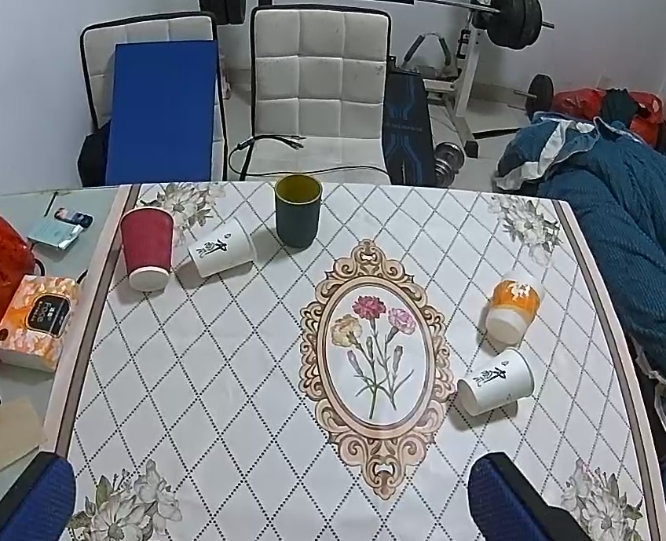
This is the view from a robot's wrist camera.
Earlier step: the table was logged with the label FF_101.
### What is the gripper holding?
The gripper isn't holding anything.

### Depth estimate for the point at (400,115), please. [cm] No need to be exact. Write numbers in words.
two hundred three centimetres

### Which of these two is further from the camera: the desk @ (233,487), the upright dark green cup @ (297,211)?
the upright dark green cup

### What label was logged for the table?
FF_101

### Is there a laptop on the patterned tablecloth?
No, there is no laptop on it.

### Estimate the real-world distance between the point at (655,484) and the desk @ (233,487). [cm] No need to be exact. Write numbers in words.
sixty centimetres

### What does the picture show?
Several cups, some lying on their sides, are on a table with a floral diamond-patterned cover, with chairs and weights behind it.

